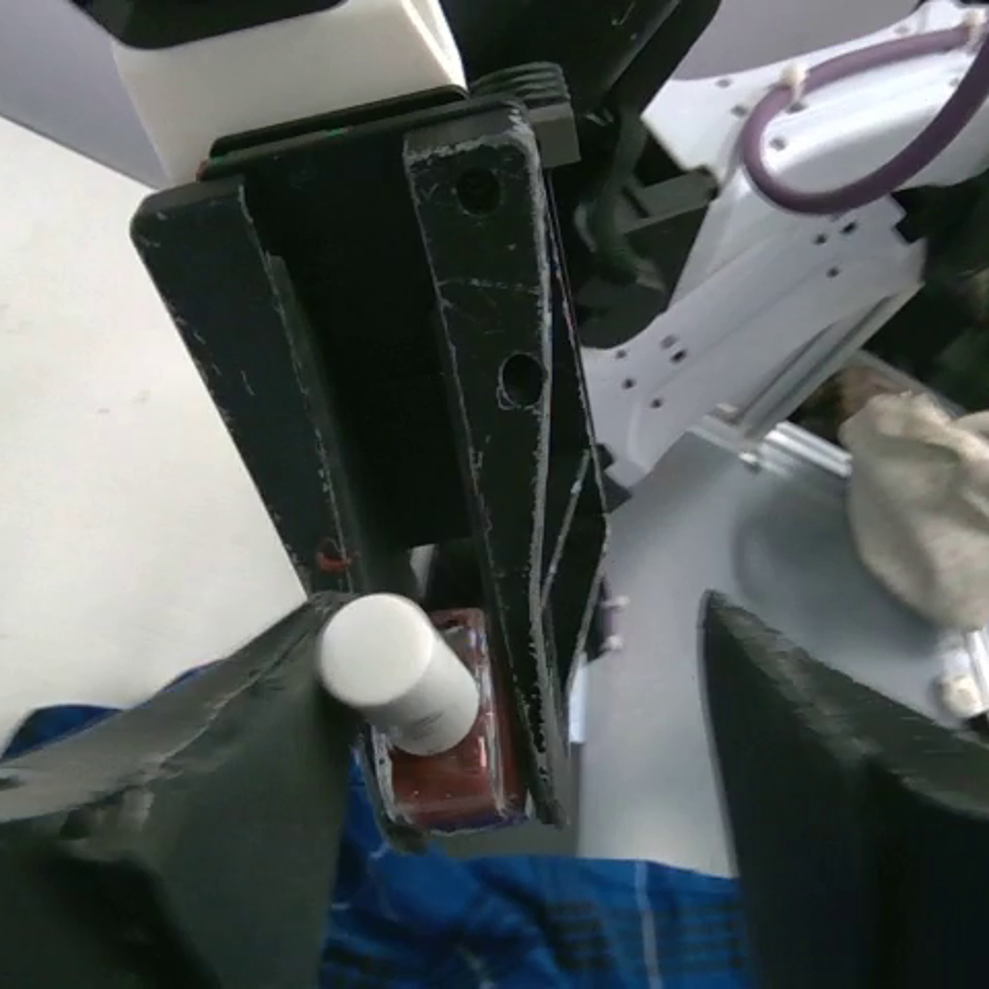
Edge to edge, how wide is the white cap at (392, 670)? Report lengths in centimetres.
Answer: about 1.5 cm
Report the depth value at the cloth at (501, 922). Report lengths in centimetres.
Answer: about 34.3 cm
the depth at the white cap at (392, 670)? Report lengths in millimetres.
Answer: about 119 mm
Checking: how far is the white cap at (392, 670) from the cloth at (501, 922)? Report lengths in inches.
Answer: about 10.4 in
